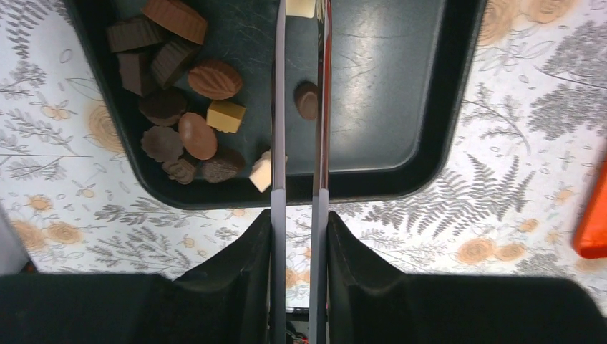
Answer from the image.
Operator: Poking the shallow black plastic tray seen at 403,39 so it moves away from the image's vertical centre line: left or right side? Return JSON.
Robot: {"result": "left"}
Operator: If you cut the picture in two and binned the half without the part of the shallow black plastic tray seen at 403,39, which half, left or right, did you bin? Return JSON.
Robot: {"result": "left"}
